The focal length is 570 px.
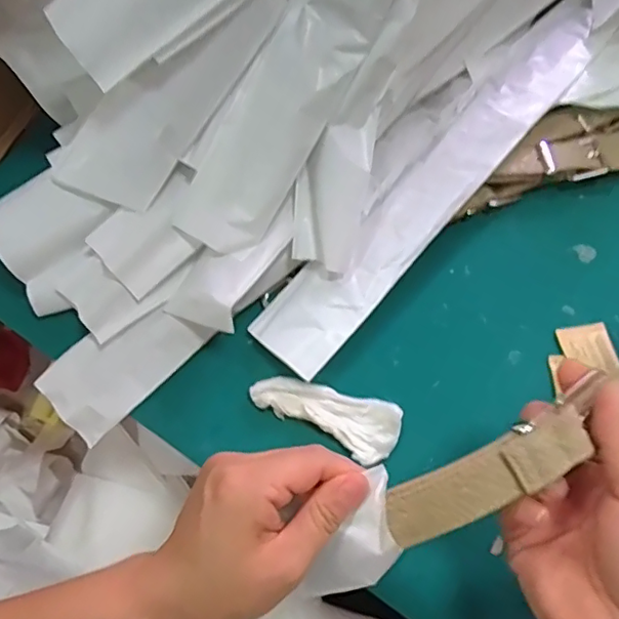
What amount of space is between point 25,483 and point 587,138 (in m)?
0.99

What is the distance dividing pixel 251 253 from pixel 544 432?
20.2cm

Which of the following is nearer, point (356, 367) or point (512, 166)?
point (356, 367)

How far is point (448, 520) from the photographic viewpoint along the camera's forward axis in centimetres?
26.2

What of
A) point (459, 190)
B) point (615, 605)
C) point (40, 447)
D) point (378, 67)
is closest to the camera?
point (615, 605)

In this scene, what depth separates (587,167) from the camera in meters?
0.43

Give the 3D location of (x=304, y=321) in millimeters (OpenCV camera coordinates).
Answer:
(-3, 8, 377)

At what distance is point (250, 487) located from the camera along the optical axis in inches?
10.06

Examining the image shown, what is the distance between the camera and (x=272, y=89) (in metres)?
0.35

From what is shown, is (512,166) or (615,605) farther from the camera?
(512,166)

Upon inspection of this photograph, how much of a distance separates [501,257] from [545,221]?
4.7 cm

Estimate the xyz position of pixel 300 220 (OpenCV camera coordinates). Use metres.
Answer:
(-0.006, -0.059, 0.382)

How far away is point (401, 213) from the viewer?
1.289ft

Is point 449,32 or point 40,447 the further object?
point 40,447

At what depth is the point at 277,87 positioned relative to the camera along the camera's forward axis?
0.35 m

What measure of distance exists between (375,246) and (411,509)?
18.1 cm

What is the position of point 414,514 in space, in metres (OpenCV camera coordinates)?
(0.049, 0.096, 0.267)

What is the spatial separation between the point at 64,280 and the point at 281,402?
16.8cm

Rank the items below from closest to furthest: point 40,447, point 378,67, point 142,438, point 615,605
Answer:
1. point 615,605
2. point 378,67
3. point 142,438
4. point 40,447

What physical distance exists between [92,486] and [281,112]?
0.36 m

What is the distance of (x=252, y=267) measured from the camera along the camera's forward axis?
36.0 centimetres

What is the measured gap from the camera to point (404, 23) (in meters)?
0.35

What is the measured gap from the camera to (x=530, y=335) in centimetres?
39.3
